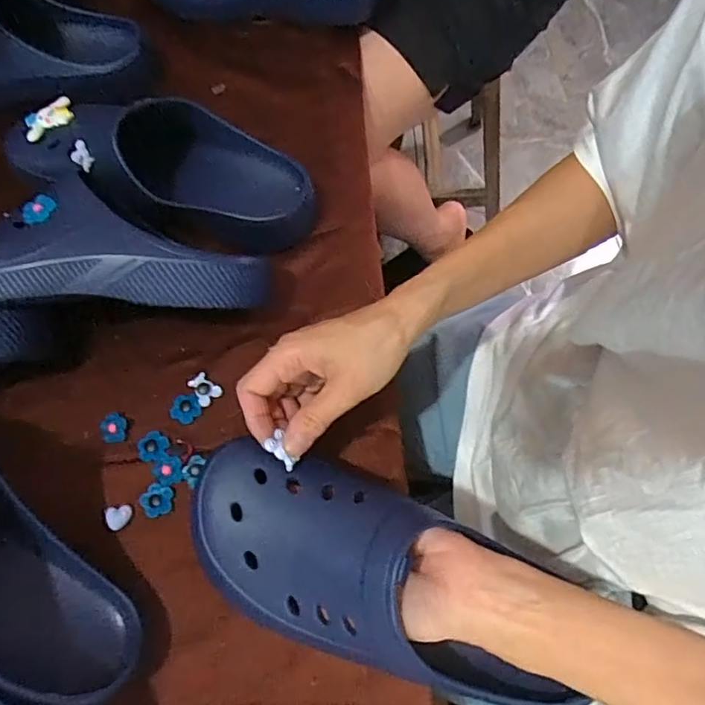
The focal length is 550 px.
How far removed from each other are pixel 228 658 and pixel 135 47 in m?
0.63

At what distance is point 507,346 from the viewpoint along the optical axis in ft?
1.81

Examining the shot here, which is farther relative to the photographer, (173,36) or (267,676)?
(173,36)

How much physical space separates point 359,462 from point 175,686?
202 mm

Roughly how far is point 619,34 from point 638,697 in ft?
5.80

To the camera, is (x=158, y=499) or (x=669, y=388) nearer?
(x=669, y=388)

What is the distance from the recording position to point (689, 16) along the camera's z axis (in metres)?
0.30

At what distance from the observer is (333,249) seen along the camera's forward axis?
0.51 meters

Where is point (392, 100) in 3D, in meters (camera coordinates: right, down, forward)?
(0.050, -0.314, 0.683)

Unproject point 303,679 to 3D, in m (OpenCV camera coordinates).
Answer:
(-0.034, 0.227, 0.384)

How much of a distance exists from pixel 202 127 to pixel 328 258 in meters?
0.17

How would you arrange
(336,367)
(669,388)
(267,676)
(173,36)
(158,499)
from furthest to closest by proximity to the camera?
(173,36), (158,499), (267,676), (336,367), (669,388)

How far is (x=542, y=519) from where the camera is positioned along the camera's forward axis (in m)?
0.43

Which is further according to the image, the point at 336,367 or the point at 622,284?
the point at 336,367

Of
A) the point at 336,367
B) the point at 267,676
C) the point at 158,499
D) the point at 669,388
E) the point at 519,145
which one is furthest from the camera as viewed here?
the point at 519,145

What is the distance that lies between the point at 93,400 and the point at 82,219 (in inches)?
6.28

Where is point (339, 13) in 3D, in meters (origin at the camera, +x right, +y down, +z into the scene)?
(-0.015, -0.386, 0.622)

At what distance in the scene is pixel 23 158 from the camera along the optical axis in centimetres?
50.1

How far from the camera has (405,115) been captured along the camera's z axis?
28.15 inches

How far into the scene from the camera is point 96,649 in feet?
1.17

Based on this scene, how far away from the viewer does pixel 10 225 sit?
1.345 feet

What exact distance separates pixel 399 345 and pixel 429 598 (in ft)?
0.49

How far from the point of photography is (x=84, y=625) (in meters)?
0.36
